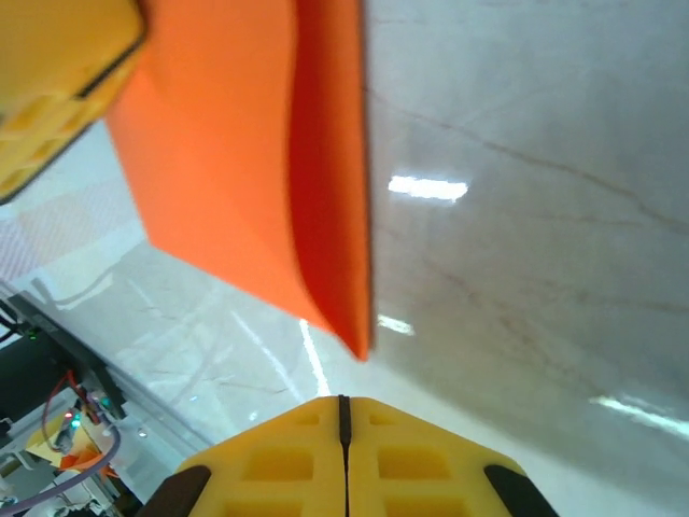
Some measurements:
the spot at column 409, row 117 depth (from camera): 2.6 in.
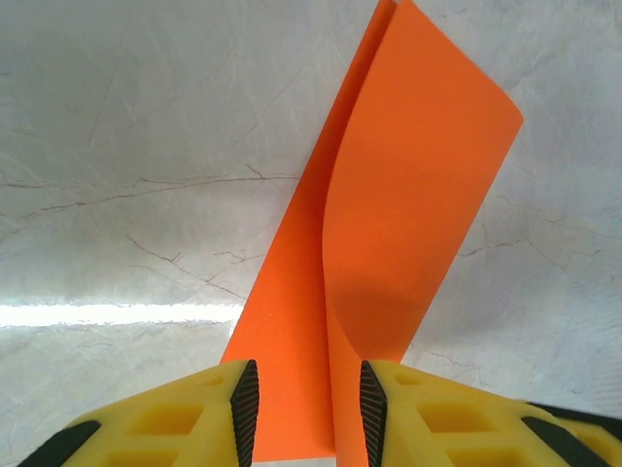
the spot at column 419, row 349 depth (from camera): 7.9 in.
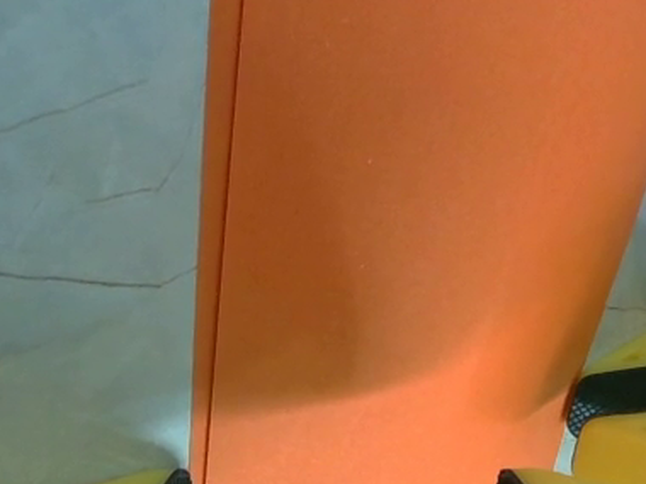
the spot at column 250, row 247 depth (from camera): 3.3 in.
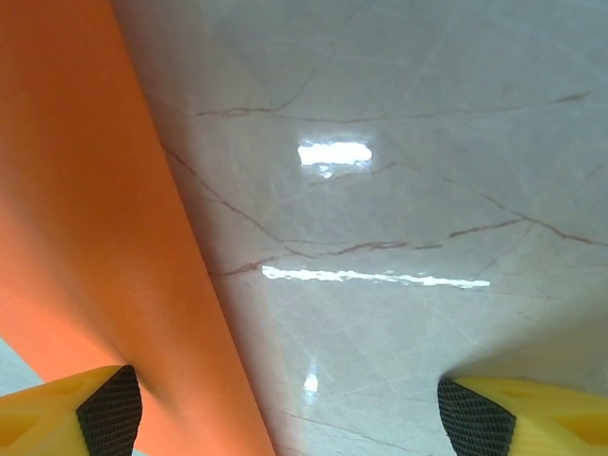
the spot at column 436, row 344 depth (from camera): 3.2 in.
